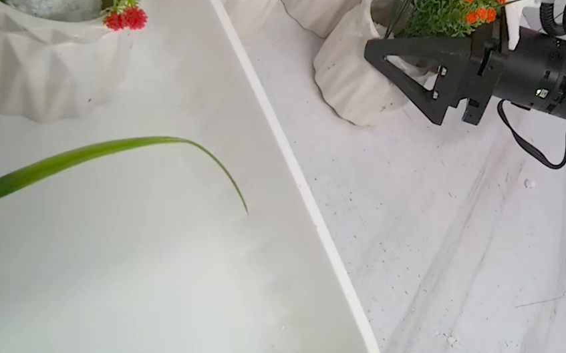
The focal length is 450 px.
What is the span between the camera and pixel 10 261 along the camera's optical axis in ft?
0.82

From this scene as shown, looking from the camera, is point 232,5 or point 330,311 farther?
point 232,5

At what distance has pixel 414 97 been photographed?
33.5 centimetres

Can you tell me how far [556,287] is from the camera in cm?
45.7

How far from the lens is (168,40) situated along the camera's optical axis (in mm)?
317

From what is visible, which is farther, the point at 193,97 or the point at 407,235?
the point at 407,235

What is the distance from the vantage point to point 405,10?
33.8cm

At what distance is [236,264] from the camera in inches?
11.85

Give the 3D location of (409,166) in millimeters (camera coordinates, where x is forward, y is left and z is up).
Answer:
(417, -124, 9)

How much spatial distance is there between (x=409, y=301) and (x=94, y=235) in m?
0.23

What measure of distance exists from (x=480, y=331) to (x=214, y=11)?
1.069ft

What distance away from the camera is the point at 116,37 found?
24.7 cm

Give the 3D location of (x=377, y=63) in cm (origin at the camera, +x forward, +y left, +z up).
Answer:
(33.7, -7.6, 8.3)

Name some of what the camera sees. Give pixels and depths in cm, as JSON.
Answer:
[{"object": "orange-flowered potted gypsophila", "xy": [349, 77], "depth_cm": 36.8}]

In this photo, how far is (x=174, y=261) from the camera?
28.7 cm

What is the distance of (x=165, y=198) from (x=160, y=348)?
0.263 feet

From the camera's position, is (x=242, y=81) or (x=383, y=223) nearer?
(x=242, y=81)

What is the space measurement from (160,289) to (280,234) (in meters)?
0.07
